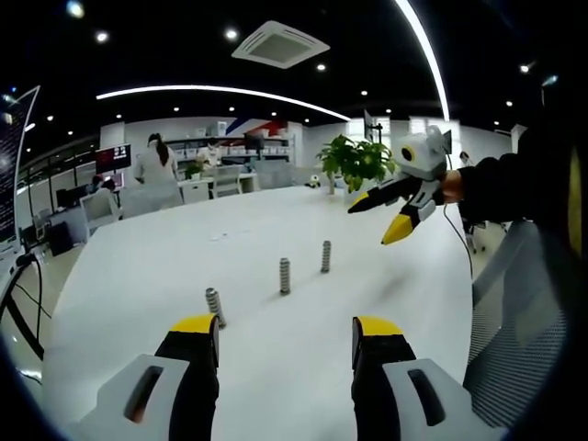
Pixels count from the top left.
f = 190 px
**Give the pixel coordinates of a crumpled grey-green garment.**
No crumpled grey-green garment visible.

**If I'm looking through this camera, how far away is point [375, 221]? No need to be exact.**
~24 inches.

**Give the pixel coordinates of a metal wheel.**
Not visible.

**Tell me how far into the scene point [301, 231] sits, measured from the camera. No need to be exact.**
~21 inches.

